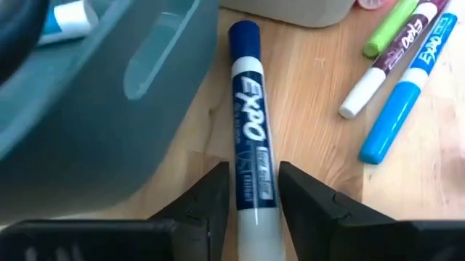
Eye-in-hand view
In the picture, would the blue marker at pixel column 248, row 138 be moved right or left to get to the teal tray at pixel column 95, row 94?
left

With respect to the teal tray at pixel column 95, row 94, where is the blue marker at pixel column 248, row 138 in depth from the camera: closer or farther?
farther

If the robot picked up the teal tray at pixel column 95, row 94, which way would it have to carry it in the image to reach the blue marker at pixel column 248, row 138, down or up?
down

